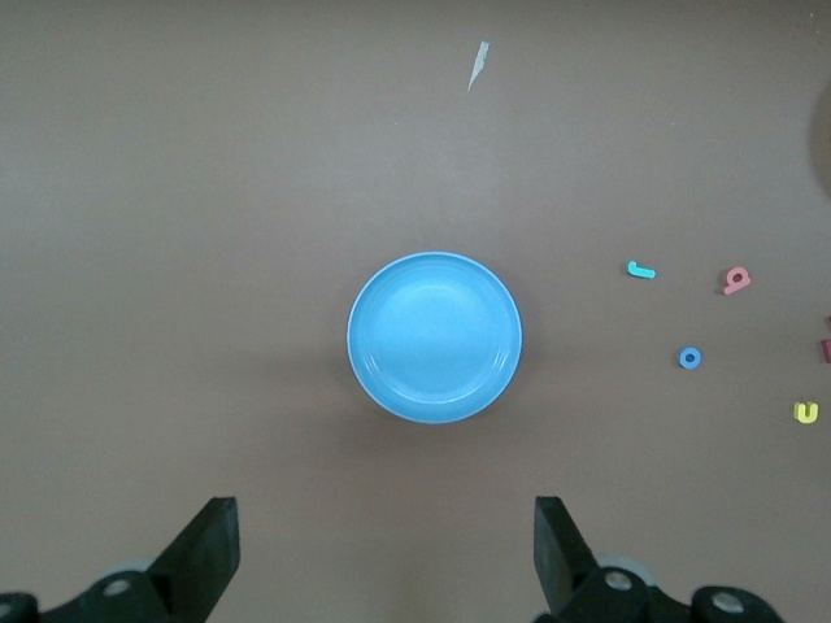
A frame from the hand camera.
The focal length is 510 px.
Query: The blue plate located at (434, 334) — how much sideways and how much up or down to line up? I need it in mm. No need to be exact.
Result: Right by 27 mm / up by 5 mm.
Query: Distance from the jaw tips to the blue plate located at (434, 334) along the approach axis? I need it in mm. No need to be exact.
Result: 424 mm.
